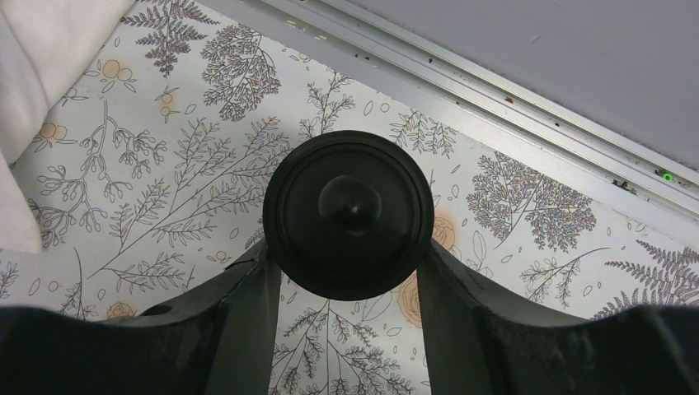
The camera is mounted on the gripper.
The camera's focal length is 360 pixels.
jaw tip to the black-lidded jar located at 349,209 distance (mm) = 47
